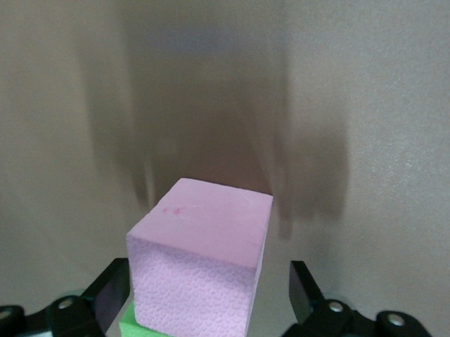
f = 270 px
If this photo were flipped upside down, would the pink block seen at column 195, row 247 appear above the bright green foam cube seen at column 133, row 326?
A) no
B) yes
A
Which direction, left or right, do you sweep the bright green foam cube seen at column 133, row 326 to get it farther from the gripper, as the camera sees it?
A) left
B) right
A
